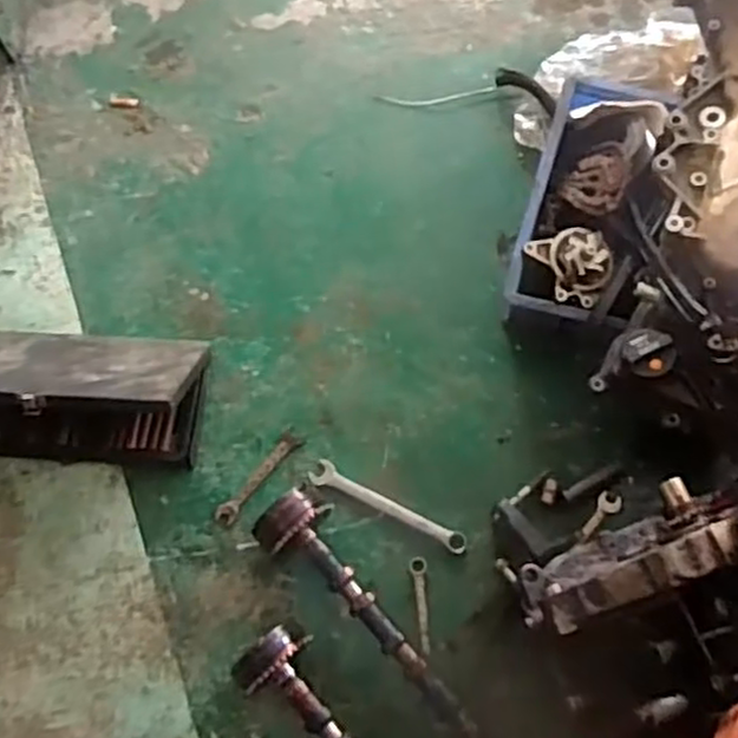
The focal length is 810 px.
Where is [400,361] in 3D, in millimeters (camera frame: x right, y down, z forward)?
(41, -10, 1021)

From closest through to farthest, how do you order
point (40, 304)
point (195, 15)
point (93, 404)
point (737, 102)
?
point (737, 102), point (93, 404), point (40, 304), point (195, 15)

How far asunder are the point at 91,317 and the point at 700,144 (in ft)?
2.552

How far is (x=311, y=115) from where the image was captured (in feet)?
3.781

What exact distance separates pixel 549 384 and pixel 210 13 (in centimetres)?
75.8

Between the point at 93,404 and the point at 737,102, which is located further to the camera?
the point at 93,404

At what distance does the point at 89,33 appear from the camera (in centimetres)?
123.0

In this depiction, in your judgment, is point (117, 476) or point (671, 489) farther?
point (117, 476)

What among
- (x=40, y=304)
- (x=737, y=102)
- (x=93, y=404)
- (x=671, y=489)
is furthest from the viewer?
(x=40, y=304)

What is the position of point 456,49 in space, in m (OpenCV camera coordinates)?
(0.127, -0.462, 1.144)

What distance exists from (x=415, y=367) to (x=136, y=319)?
1.208 ft

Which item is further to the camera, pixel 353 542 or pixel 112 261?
pixel 112 261

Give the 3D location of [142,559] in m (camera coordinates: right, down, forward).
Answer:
(-0.261, 0.218, 0.960)

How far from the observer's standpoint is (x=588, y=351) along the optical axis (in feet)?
3.161

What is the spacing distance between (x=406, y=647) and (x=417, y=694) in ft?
0.178

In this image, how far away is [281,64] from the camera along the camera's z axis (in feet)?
3.901

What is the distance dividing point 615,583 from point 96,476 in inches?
25.64

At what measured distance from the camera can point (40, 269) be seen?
1103 mm

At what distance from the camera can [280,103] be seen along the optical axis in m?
1.172

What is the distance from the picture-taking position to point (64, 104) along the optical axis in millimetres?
1181

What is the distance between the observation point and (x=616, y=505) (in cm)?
93.4

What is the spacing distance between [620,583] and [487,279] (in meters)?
0.555

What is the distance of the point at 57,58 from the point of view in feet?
3.997
